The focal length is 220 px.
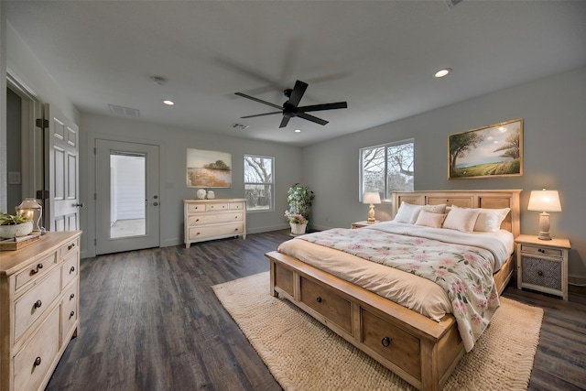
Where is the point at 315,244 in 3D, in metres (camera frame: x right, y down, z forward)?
(0.24, 0.51, 2.31)

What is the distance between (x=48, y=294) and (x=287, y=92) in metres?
2.85

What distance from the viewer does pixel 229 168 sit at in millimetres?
5430

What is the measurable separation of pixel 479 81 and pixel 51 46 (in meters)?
4.68

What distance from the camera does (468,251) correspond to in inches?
76.4

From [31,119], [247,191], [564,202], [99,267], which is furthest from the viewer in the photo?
[247,191]

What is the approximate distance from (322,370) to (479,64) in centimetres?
331

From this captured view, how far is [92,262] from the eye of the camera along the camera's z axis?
3611mm

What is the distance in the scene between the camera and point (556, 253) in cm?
239

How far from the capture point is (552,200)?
8.21ft

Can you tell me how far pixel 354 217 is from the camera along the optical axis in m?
5.21

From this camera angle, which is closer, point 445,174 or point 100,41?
point 100,41

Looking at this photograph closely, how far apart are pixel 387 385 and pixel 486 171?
3.28 metres

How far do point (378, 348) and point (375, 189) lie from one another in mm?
3790

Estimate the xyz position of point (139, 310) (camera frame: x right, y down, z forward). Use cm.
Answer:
(-153, 115, 220)

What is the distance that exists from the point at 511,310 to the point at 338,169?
4026 mm

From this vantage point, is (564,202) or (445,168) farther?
(445,168)

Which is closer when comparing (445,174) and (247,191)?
(445,174)

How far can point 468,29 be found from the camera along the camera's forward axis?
6.20 feet

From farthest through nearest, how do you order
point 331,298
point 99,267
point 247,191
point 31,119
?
point 247,191
point 99,267
point 31,119
point 331,298

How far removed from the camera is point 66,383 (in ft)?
4.52

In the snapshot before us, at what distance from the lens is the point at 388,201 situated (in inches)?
178

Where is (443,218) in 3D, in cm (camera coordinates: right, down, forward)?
(208, 32, 304)
